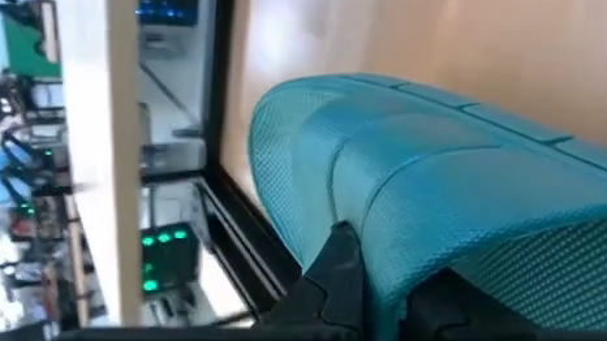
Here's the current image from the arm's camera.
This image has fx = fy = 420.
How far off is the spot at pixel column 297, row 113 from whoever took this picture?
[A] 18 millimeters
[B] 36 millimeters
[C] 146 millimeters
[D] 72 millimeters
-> [C] 146 millimeters
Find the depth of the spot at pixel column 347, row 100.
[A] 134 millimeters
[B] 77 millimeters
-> [A] 134 millimeters
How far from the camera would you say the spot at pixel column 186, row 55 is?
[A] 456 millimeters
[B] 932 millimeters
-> [A] 456 millimeters
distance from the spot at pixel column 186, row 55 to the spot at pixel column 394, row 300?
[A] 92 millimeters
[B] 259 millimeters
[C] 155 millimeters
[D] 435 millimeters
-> [D] 435 millimeters
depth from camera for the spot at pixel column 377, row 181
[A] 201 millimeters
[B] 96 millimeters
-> [B] 96 millimeters
